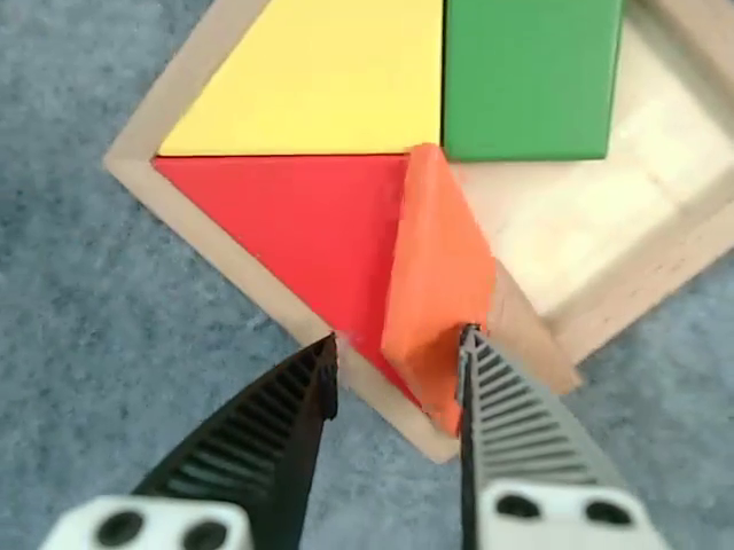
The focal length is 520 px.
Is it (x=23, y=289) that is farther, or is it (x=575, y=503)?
(x=23, y=289)

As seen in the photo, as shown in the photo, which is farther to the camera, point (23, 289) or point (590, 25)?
point (23, 289)

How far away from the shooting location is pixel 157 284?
0.15m

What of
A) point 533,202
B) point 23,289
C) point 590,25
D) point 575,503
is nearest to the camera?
point 575,503

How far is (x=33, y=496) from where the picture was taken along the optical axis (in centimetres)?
18.2

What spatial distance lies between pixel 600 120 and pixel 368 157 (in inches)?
1.98

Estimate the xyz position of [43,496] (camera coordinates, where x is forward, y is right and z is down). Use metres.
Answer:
(0.181, -0.113, 0.077)

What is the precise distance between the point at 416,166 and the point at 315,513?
0.382 ft

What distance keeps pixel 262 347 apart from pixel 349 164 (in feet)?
0.20

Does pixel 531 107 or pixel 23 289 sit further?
pixel 23 289

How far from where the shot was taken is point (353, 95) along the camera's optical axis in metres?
0.12

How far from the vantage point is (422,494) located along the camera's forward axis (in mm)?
158

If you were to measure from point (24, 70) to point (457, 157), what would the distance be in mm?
117

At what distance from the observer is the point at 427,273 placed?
11.2 centimetres

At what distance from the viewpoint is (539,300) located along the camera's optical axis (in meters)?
0.13

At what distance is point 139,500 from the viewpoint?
75mm

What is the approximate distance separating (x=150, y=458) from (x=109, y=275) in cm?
6.3

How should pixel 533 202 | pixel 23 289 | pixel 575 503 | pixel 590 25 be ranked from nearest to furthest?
pixel 575 503 < pixel 590 25 < pixel 533 202 < pixel 23 289

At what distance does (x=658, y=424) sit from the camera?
140mm

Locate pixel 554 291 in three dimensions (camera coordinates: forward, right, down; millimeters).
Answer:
(132, 48, 4)

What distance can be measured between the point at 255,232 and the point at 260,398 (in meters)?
0.05

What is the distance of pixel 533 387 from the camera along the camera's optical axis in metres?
0.10

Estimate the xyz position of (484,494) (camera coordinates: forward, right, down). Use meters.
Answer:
(0.075, 0.017, 0.031)
